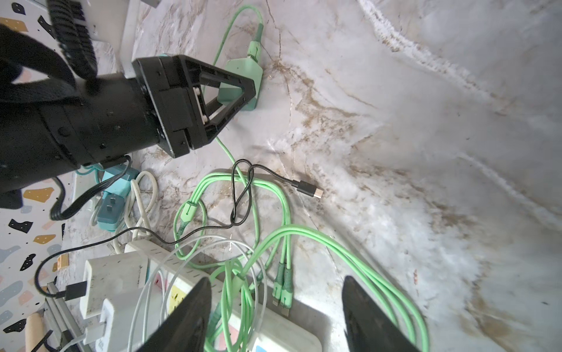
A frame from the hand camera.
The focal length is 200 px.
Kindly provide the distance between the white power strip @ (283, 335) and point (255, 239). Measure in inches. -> Roughly 3.2 in
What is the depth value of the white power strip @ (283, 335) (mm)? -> Roughly 161 mm
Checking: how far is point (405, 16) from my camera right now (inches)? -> Roughly 6.1 in
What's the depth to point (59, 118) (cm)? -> Roughly 11.9 cm
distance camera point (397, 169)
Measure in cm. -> Roughly 15.0 cm
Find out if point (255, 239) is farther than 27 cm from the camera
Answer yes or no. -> No
